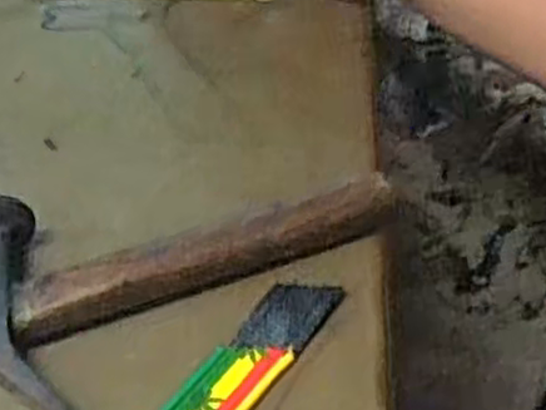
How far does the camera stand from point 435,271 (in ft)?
2.654

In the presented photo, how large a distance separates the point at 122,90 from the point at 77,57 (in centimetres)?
4.3

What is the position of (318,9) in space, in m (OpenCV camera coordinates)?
(0.027, -0.117, 0.523)

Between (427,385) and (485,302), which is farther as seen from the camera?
(427,385)

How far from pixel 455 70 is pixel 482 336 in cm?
34.2

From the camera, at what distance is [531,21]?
0.434 m

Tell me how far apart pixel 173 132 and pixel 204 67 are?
0.049 metres

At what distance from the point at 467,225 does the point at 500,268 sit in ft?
0.217

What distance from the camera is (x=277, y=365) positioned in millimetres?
356

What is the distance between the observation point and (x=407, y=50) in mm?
645

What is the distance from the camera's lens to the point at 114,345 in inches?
14.59

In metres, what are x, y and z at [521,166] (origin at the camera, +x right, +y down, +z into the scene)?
(0.195, -0.031, 0.703)

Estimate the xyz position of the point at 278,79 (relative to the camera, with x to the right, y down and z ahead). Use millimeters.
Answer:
(3, -70, 489)

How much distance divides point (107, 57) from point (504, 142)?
0.330 metres

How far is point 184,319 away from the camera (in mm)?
378

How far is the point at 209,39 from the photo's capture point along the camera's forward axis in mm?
505

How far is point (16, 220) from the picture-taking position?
0.384 metres

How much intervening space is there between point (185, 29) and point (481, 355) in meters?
0.533

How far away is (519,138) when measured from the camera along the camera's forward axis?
67.9cm
